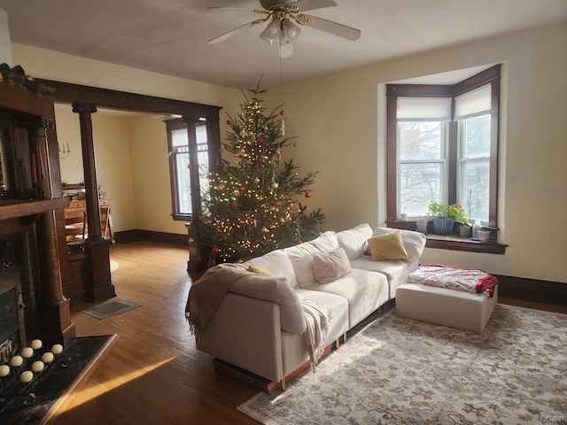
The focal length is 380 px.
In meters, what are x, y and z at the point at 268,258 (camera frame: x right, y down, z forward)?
(-0.13, 0.41, 3.39)

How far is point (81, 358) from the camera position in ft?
10.4

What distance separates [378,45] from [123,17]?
2.70m

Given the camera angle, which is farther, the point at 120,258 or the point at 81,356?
the point at 120,258

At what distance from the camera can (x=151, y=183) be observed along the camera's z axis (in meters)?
8.41

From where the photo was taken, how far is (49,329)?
336 cm

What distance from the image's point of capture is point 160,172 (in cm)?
820

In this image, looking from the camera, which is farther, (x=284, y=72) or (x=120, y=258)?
(x=120, y=258)

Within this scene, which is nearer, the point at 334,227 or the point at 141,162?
the point at 334,227

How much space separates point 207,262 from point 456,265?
11.9 feet

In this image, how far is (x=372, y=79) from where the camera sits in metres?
5.12

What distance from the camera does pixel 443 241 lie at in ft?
16.0

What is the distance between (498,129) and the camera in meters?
4.43

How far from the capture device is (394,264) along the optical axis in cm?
426

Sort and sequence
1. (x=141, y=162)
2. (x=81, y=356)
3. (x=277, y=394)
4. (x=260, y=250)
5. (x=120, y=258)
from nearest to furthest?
1. (x=277, y=394)
2. (x=81, y=356)
3. (x=260, y=250)
4. (x=120, y=258)
5. (x=141, y=162)

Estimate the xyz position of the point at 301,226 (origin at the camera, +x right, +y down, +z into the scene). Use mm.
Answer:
(255, 193, 5297)

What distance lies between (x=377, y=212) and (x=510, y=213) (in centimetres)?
160

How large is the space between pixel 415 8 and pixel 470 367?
3.01m

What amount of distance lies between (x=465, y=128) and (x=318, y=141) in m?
2.04

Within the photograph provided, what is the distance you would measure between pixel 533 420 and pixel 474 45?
12.6 feet

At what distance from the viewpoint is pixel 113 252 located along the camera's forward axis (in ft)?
24.6

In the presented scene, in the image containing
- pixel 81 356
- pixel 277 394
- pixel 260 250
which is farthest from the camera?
pixel 260 250

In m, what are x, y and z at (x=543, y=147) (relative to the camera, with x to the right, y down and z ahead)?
(2.78, -0.70, 4.04)
